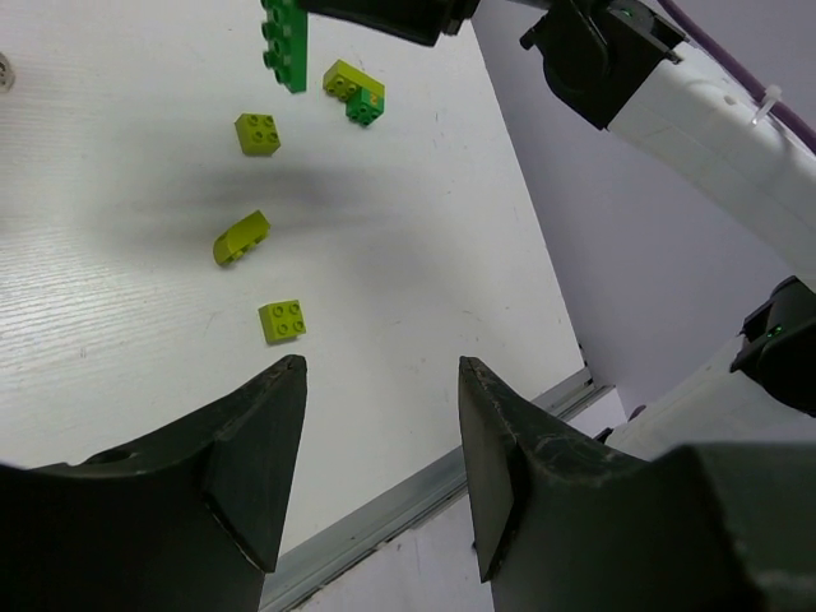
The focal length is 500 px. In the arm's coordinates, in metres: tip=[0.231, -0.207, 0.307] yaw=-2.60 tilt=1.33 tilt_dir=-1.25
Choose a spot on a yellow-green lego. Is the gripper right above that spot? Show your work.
Yellow-green lego: at (250, 230)
Where the gripper would land: (121, 441)
Gap right in the picture ~ 0.060 m
Gap up in the picture ~ 0.177 m
Picture right, in the arm's axes = (cos(yaw), sin(yaw)) = (cos(-2.60), sin(-2.60)) = (-0.857, -0.516)
Picture up, in the arm's axes = (-sin(yaw), cos(yaw)) = (0.516, -0.857)
Move = gap right * picture right + gap up * picture up = 0.060 * (-0.857, -0.516) + 0.177 * (0.516, -0.857) = (0.040, -0.183) m
New position = tip + move = (0.231, -0.207) + (0.040, -0.183) = (0.271, -0.390) m
Distance to move = sqrt(0.040**2 + (-0.183)**2) = 0.187 m
Lined up (within 0.02 m)? 0.187 >= 0.02, so no
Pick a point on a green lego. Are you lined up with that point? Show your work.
Green lego: at (284, 31)
Where the gripper would land: (121, 441)
Gap right in the picture ~ -0.014 m (measured parallel to the ground, though from here the point appears right of the landing spot)
Gap up in the picture ~ 0.185 m
Picture right, in the arm's axes = (cos(yaw), sin(yaw)) = (cos(-2.60), sin(-2.60)) = (-0.857, -0.516)
Picture up, in the arm's axes = (-sin(yaw), cos(yaw)) = (0.516, -0.857)
Move = gap right * picture right + gap up * picture up = -0.014 * (-0.857, -0.516) + 0.185 * (0.516, -0.857) = (0.107, -0.151) m
New position = tip + move = (0.231, -0.207) + (0.107, -0.151) = (0.338, -0.358) m
Distance to move = sqrt(0.107**2 + (-0.151)**2) = 0.185 m
Lined up (within 0.02 m)? 0.185 >= 0.02, so no
